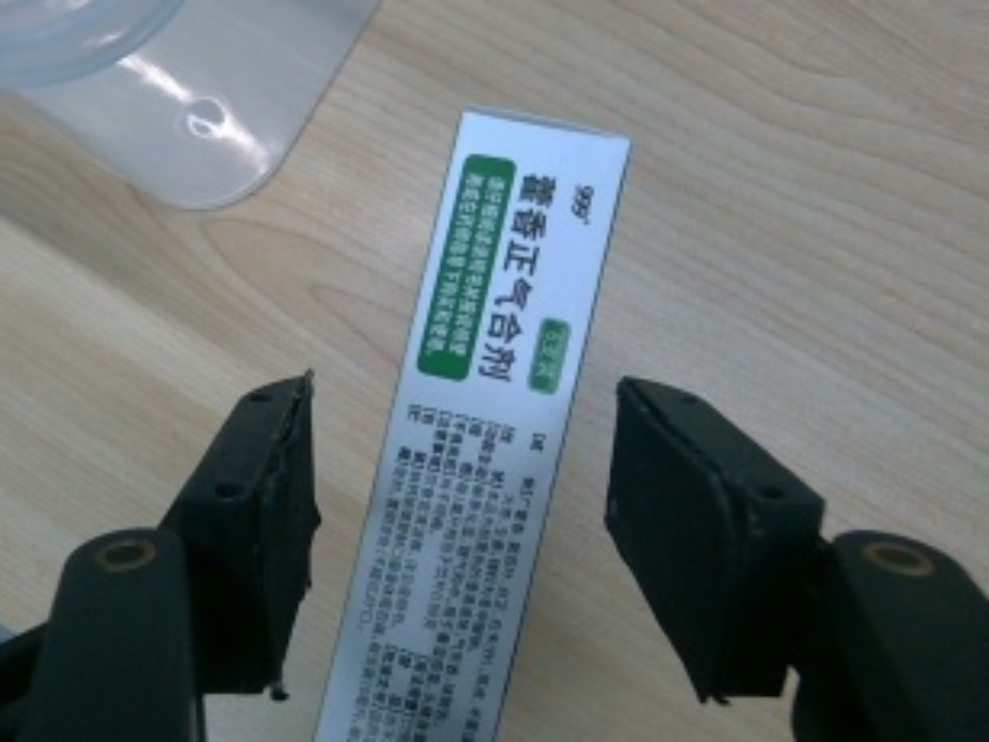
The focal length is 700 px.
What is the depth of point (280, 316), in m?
0.207
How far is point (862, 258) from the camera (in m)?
0.198
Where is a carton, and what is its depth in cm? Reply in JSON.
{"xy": [480, 435], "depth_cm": 10.7}
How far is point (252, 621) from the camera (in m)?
0.075
